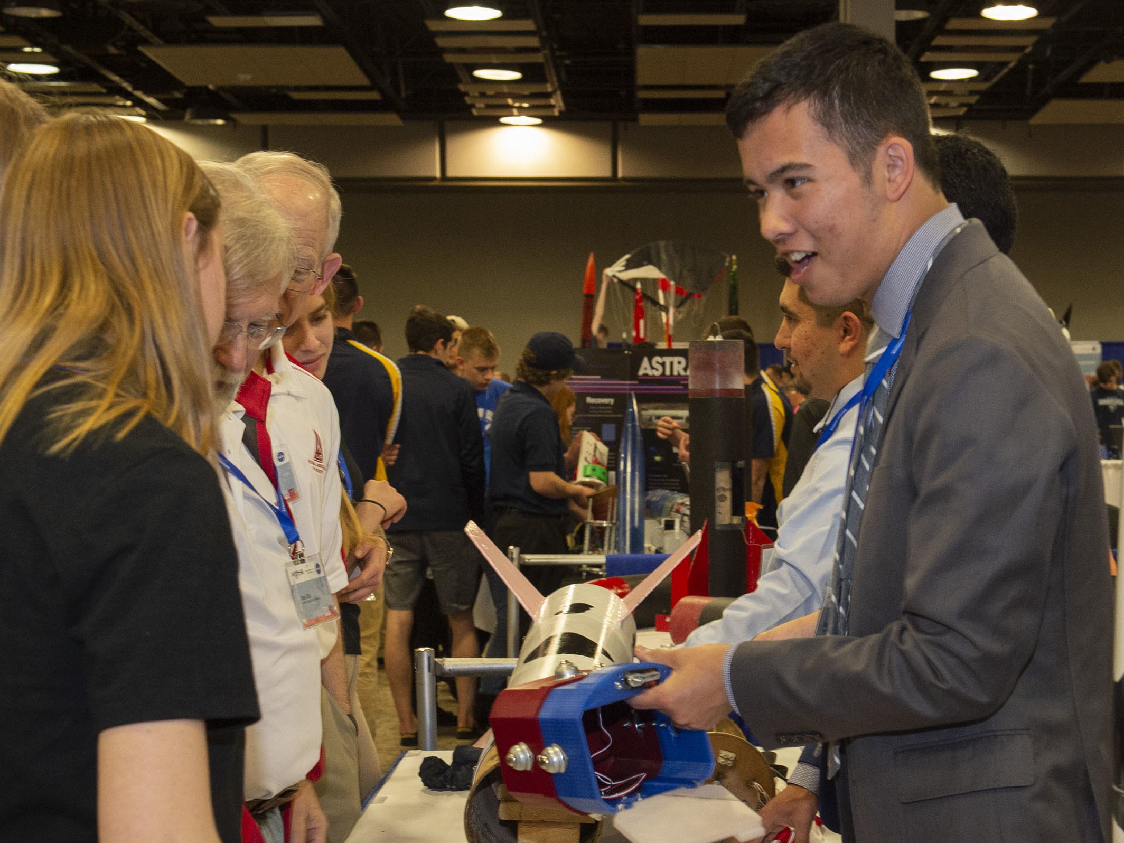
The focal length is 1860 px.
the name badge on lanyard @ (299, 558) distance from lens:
2.83m
